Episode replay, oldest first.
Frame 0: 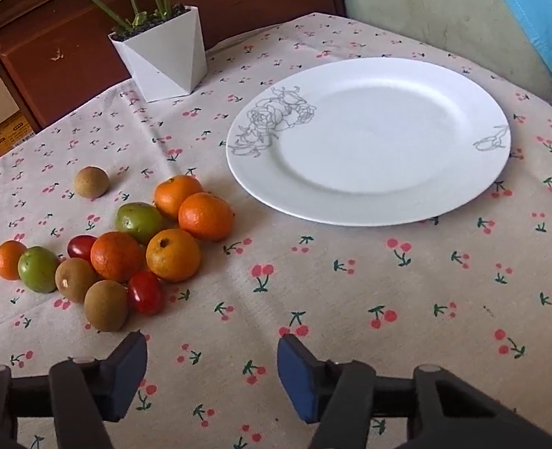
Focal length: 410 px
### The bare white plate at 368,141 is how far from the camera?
27.9cm

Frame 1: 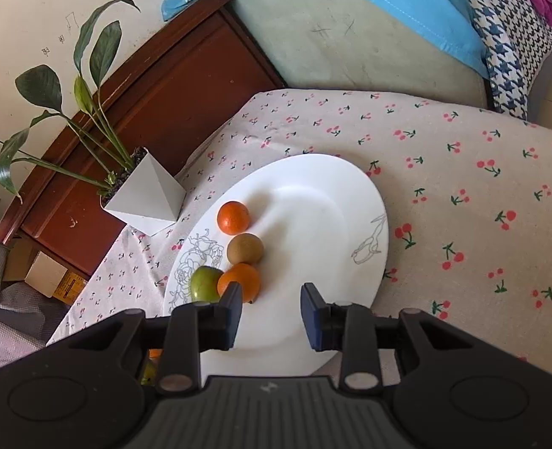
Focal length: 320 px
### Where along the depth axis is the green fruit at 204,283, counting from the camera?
21.6cm

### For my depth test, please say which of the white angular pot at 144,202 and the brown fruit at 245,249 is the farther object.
The white angular pot

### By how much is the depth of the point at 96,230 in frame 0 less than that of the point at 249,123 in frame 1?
13.9cm

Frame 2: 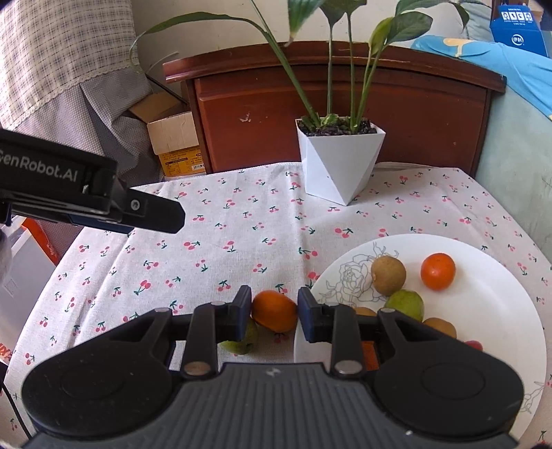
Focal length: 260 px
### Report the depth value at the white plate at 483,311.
14.6cm

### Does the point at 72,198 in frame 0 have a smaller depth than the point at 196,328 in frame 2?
No

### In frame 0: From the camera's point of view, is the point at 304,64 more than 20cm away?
Yes

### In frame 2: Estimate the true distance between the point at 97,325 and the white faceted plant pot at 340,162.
28.0cm

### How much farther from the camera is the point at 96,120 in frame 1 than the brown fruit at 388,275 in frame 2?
14.1cm

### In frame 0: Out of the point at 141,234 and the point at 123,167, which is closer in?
The point at 141,234

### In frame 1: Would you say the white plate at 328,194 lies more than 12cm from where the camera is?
Yes

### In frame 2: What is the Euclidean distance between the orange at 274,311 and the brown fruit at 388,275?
9.1cm

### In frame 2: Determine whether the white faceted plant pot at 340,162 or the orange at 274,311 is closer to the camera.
The orange

